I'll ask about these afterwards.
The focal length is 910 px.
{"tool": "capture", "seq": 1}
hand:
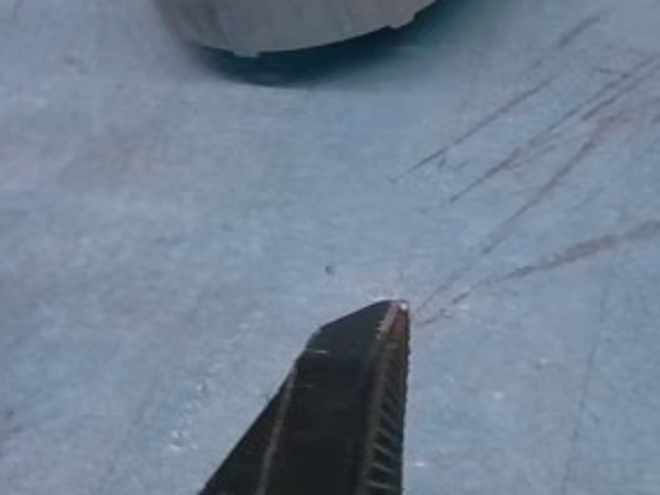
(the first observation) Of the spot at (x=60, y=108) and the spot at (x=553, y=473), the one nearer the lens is the spot at (x=553, y=473).
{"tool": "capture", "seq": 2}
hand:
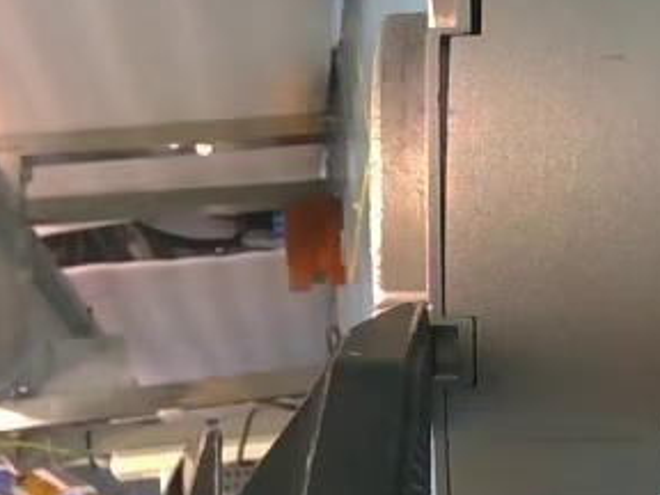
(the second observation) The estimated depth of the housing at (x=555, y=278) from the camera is 3.5 in.
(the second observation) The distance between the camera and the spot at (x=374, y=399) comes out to 3.0 in.
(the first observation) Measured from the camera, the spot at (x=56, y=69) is 9.2 in away.
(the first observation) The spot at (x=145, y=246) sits 7.5 in from the camera.
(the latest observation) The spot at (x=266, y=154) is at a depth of 46.7 in.
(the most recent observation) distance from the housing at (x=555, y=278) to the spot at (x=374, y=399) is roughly 1.0 in
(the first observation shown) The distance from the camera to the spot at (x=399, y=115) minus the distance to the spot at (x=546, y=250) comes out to 1.2 in.
